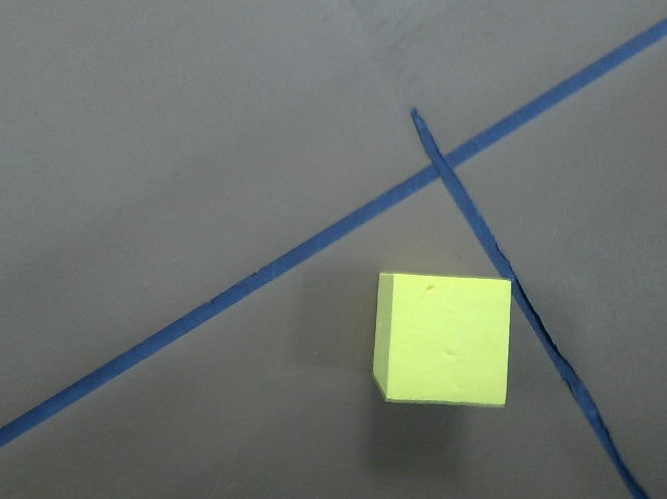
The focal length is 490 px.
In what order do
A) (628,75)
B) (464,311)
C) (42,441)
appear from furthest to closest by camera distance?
(628,75) > (42,441) > (464,311)

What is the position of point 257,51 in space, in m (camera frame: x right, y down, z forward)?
(-0.047, -0.123, 0.304)

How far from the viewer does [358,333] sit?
0.30 m

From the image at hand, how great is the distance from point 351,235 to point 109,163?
0.15 meters

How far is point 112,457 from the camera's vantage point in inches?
11.55

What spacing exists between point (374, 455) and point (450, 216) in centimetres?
15.5

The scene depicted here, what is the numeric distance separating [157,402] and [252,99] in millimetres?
194

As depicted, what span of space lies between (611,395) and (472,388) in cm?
12.9

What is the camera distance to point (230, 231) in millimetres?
300

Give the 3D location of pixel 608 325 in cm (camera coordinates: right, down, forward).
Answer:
(17.4, 4.8, 30.9)

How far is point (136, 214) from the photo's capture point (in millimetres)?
298

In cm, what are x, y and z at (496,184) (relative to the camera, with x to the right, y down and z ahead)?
(10.3, -4.1, 30.9)

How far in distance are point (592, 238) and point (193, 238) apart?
0.25m

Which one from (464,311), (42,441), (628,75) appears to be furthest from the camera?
(628,75)

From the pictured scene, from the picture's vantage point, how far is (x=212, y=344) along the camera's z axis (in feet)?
0.98

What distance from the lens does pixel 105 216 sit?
0.975ft

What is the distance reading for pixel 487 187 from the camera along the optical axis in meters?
0.31

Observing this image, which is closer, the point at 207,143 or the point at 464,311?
the point at 464,311

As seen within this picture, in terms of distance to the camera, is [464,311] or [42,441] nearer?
[464,311]

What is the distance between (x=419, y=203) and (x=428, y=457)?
15.7 cm

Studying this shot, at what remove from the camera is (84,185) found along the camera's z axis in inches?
11.70

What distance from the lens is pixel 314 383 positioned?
300 mm

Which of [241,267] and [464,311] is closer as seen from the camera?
[464,311]
